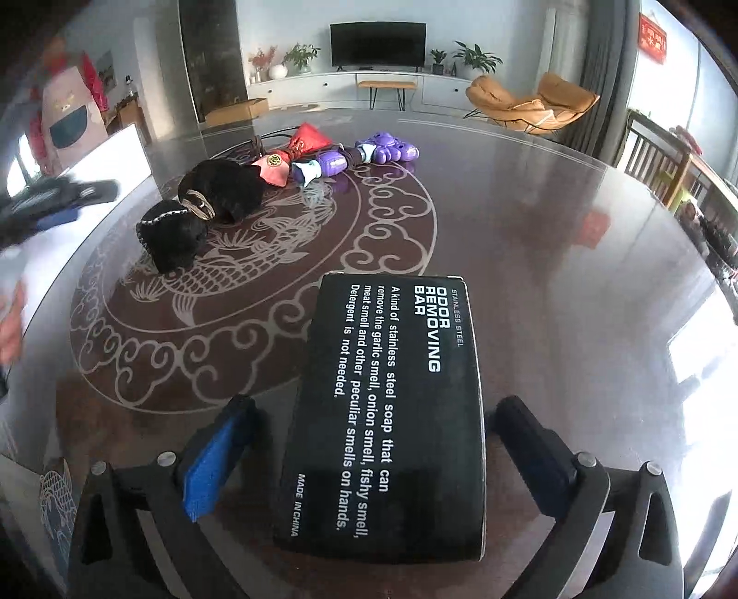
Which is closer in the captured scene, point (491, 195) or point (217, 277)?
point (217, 277)

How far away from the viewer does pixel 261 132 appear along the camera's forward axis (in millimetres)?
329

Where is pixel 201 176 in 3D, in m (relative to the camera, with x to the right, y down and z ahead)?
(-0.120, -0.098, 0.155)

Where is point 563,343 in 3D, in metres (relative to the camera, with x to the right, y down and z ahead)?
(0.099, 0.014, 0.126)

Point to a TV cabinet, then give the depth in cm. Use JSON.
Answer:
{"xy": [351, 88], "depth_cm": 205.7}

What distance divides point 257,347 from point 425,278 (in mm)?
82

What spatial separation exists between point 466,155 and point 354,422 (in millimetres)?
296

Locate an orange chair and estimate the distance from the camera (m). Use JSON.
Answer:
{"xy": [531, 104], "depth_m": 1.010}

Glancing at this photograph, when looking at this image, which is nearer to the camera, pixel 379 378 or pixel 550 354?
pixel 379 378

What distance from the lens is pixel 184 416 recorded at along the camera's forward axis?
10.4 cm

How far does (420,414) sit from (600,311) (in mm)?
144

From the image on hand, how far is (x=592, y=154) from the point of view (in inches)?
56.14

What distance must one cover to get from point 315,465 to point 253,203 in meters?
0.183

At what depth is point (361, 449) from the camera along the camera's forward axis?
2.94 inches

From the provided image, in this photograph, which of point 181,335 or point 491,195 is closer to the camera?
point 181,335

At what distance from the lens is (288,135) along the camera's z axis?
29.6 cm

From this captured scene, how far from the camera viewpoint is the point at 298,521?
2.42 inches

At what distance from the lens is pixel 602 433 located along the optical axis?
95 mm

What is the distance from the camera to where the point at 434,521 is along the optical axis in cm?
6.1
